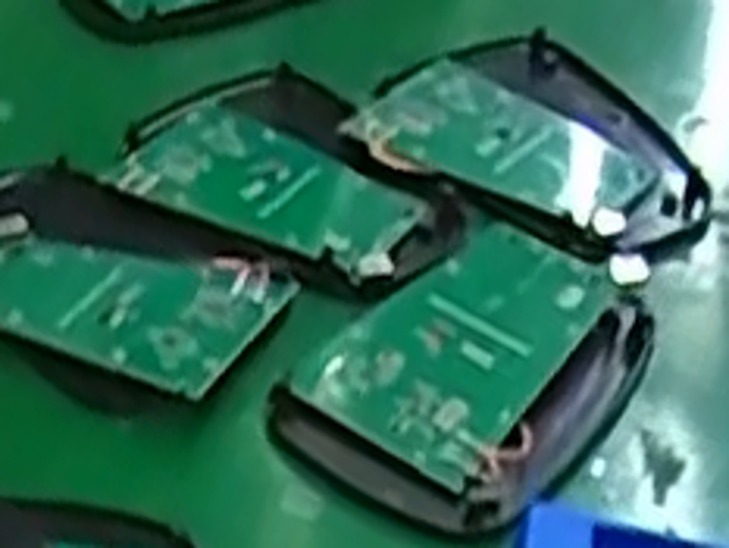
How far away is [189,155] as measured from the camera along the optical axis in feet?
1.613

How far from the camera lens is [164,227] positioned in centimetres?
47.3

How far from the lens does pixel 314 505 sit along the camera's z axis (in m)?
0.405

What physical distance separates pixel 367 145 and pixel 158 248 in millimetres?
68

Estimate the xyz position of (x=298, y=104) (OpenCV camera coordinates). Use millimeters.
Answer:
(-19, -47, 513)

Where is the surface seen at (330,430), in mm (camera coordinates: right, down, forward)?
(-8, 36, 418)

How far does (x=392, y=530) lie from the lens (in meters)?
0.400

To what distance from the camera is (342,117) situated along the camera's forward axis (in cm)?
50.6

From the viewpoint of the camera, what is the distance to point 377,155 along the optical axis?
1.625ft

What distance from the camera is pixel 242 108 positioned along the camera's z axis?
0.509 metres

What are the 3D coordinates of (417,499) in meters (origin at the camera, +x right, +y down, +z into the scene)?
(0.011, 0.049, 0.404)

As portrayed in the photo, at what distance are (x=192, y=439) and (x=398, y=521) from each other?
50mm

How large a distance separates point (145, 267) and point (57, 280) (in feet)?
0.072

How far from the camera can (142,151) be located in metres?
0.488

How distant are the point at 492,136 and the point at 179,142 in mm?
86

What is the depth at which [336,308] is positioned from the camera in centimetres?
45.4

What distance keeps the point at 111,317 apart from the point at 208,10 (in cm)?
15.5
